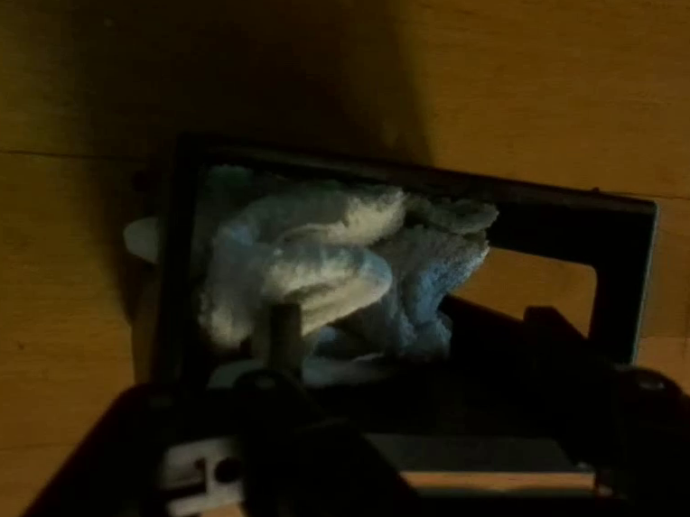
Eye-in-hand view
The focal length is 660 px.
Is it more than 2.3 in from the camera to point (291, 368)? yes
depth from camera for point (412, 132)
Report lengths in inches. 12.2 in
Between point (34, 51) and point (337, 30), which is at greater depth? point (337, 30)
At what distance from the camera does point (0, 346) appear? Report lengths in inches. 10.3 in
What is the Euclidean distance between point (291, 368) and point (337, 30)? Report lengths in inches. 7.8 in
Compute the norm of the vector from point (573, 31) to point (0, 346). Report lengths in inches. 11.7 in
